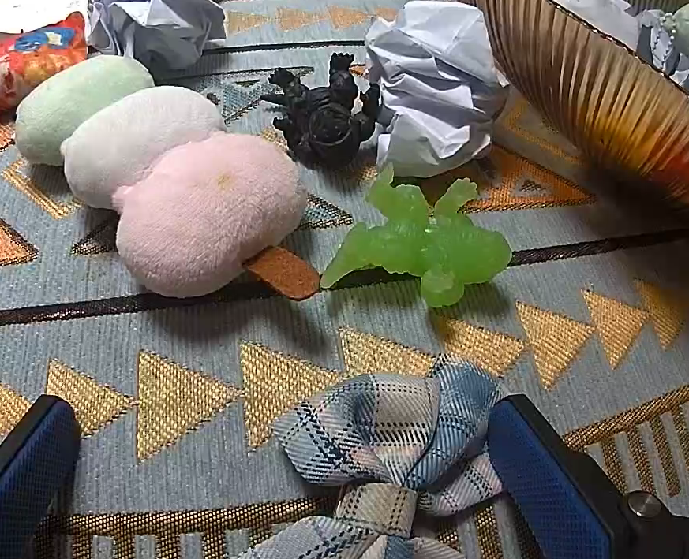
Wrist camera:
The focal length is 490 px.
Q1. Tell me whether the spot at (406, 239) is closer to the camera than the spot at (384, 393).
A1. No.

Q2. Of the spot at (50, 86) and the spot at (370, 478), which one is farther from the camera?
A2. The spot at (50, 86).

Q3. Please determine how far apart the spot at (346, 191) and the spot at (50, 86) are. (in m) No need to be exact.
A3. 0.11 metres.

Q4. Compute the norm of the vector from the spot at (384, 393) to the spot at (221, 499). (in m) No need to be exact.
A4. 0.04 metres.

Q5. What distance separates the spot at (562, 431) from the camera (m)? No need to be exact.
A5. 0.12 metres.

